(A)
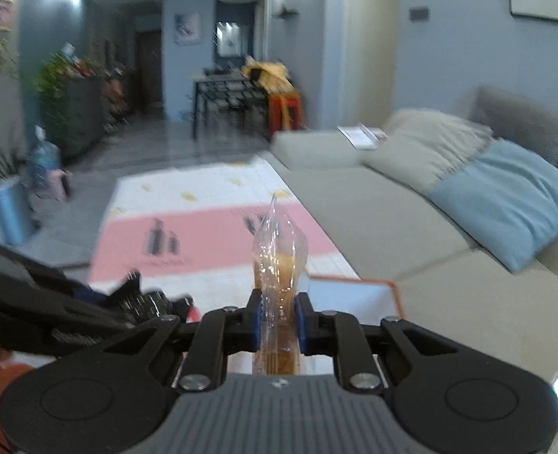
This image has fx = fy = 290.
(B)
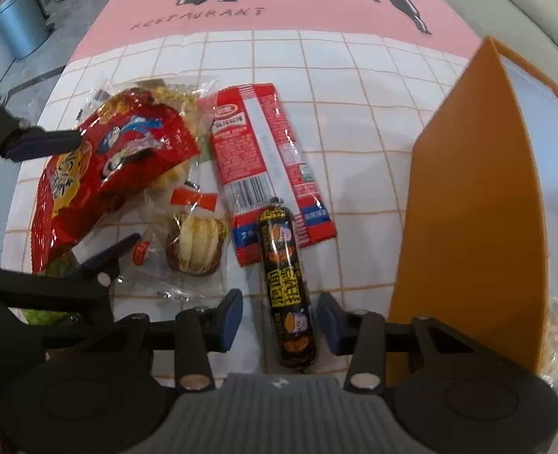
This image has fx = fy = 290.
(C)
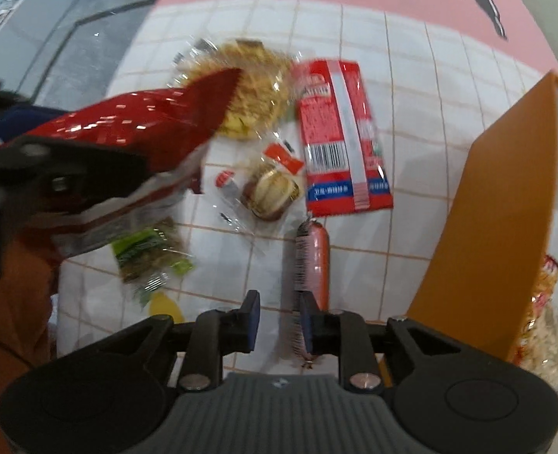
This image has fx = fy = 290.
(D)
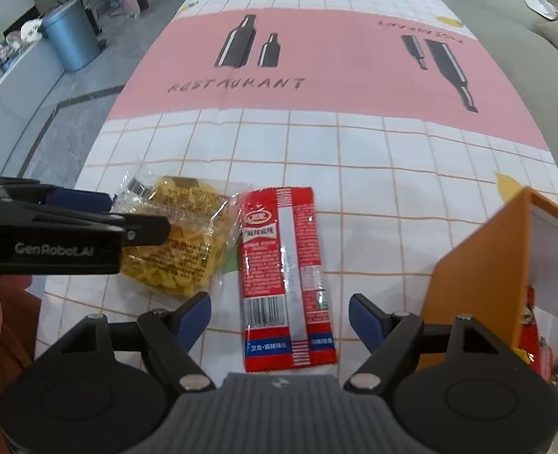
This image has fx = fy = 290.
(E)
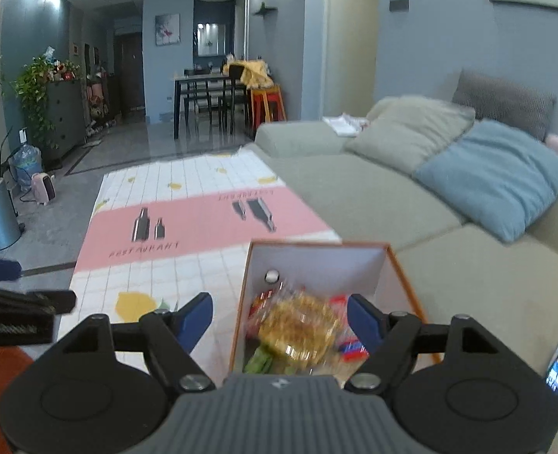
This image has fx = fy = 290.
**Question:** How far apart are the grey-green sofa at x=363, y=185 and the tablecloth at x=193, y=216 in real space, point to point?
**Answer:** 536 mm

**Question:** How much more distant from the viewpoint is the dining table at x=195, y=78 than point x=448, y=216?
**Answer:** 2375 mm

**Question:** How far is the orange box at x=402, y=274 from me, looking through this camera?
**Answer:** 368 mm

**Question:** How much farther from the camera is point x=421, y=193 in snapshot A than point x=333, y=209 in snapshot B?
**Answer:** 771 mm

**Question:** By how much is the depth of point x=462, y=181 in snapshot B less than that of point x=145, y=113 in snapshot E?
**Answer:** 4305 mm

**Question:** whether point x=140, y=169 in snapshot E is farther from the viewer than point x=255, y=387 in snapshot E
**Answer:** yes

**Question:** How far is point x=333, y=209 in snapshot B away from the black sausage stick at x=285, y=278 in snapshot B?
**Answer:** 63 mm

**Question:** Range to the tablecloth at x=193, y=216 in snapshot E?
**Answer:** 723 mm

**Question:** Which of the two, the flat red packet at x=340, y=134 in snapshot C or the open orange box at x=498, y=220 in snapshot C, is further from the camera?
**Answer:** the flat red packet

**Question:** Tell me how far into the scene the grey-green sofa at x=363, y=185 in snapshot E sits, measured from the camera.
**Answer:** 909 mm

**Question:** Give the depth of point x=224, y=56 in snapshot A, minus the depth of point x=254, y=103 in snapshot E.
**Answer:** 1576 mm

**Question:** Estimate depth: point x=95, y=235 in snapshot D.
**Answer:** 102 mm

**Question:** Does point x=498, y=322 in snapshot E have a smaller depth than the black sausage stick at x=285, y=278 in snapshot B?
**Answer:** no

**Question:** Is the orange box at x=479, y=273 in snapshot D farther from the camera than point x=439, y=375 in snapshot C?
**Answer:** yes

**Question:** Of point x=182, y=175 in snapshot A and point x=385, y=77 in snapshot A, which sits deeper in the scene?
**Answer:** point x=385, y=77 in snapshot A

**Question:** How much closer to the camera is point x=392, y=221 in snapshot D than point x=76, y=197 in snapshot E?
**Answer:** 1572 mm

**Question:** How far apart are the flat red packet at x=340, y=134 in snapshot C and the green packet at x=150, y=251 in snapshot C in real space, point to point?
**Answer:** 161 mm

